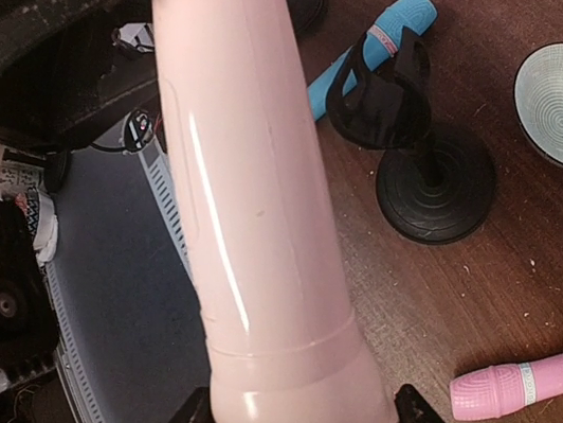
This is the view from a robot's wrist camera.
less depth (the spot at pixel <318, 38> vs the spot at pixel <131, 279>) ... The spot at pixel <318, 38>
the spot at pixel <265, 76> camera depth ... 63 millimeters
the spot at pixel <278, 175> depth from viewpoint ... 64 millimeters
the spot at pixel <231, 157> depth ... 62 millimeters
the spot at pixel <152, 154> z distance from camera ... 510 millimeters
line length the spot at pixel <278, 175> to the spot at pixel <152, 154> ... 492 millimeters
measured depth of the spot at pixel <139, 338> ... 468 millimeters
